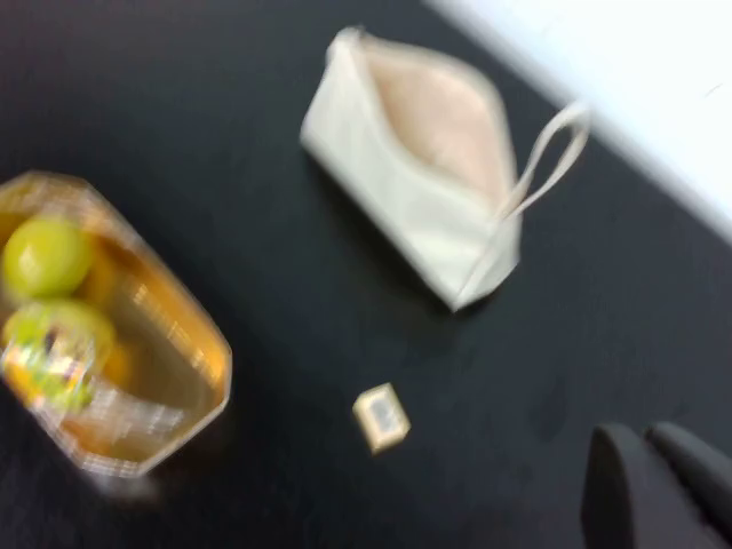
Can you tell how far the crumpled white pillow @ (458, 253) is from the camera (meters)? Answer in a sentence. No crumpled white pillow in view, so I can't say.
Can you measure the point at (108, 493) to the golden tray @ (173, 378) (meters)? Tell me briefly. Looks like 0.075 meters.
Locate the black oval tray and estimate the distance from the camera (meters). There isn't a black oval tray in this view.
What's the camera's distance to the point at (117, 243) (meters)? Tell me briefly. Around 0.446 meters.
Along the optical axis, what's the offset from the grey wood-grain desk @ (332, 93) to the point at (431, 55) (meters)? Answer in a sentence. I'd need a view that shows the grey wood-grain desk, and this one doesn't.
